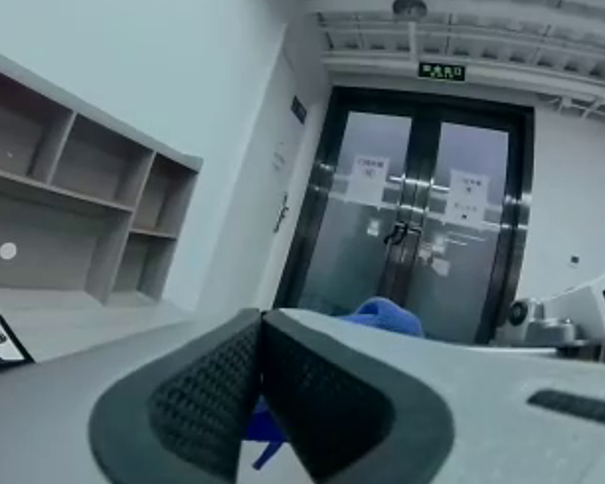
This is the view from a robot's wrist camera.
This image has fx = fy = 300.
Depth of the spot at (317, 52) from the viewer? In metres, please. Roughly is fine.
2.17 metres
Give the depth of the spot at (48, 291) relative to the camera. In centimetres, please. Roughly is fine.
76 centimetres
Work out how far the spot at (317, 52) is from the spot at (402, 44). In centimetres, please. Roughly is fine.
75 centimetres
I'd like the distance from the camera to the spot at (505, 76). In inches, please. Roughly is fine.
75 inches
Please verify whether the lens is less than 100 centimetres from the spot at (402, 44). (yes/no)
no
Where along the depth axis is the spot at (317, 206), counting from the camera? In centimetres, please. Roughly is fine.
278 centimetres
